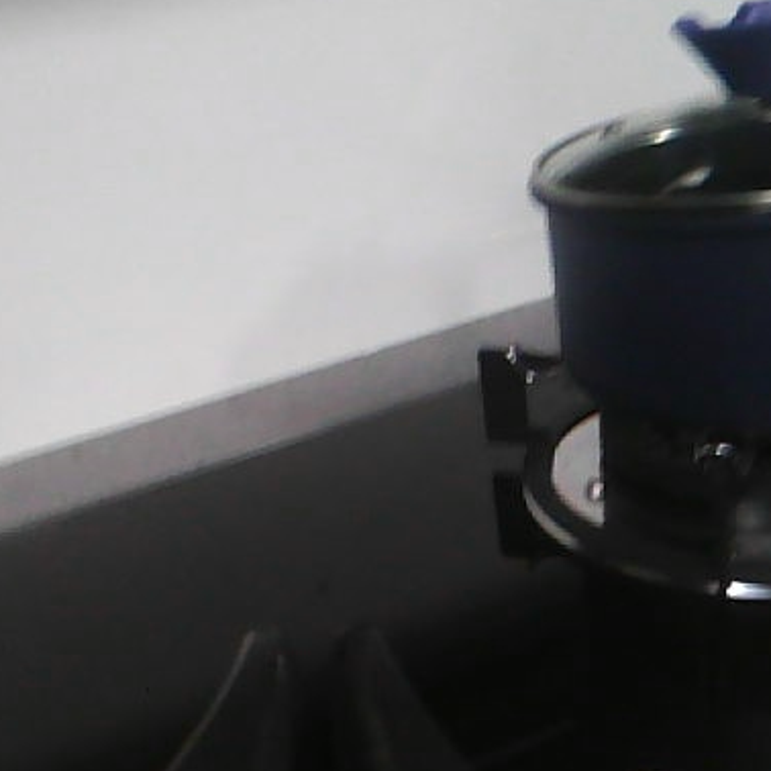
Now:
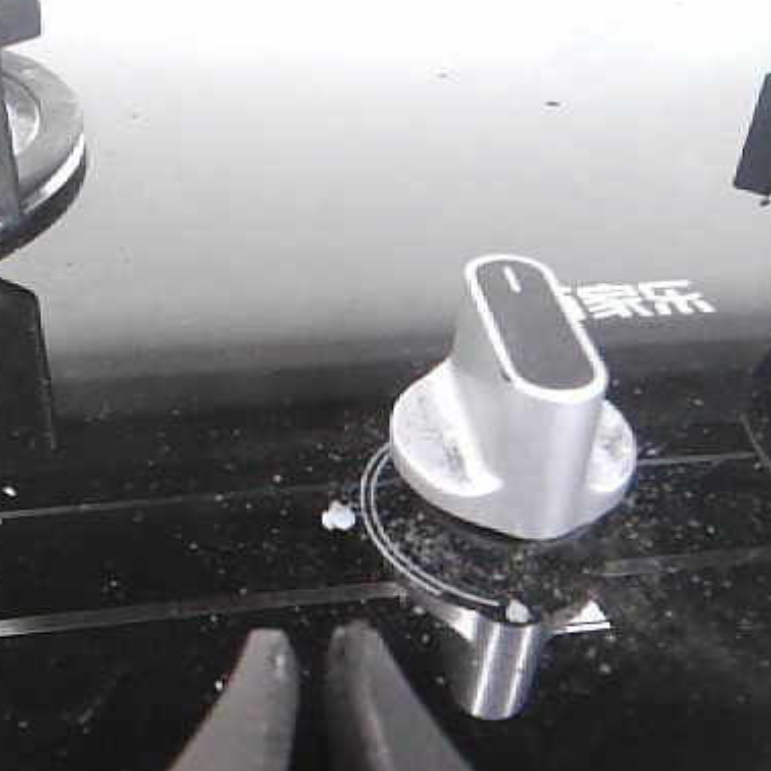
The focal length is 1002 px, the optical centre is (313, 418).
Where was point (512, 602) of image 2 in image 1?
out of view
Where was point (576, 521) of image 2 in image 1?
out of view
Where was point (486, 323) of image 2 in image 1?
out of view
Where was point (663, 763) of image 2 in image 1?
out of view
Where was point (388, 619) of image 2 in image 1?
out of view
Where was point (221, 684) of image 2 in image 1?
out of view
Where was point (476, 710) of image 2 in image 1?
out of view
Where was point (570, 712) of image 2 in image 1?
out of view
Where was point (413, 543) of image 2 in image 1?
out of view
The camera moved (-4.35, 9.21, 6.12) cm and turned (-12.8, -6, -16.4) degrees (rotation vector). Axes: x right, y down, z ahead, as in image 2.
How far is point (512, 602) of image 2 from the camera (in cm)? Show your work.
Same point in image 1: out of view, so can't triangulate
Depth ≈ 16.3 cm
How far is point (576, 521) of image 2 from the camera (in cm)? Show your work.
Same point in image 1: out of view, so can't triangulate
Depth ≈ 16.2 cm
